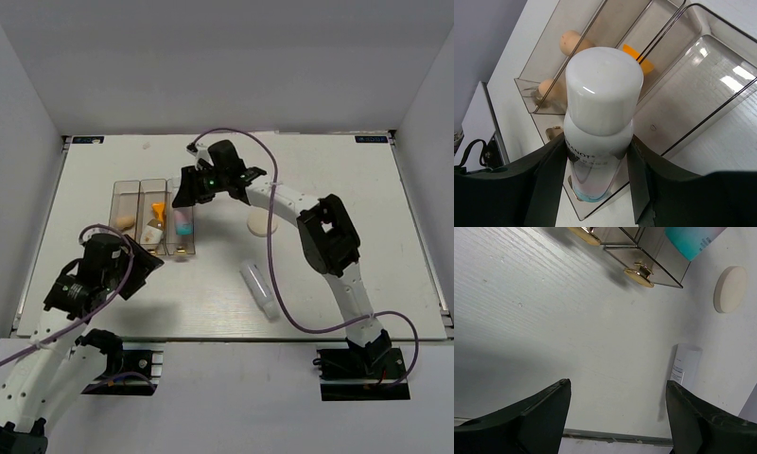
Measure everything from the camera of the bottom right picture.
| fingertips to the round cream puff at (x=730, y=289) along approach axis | 27.7 centimetres |
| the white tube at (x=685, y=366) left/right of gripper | right |
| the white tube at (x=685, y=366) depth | 37.5 centimetres |
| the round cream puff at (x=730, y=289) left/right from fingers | right by 20.2 centimetres |
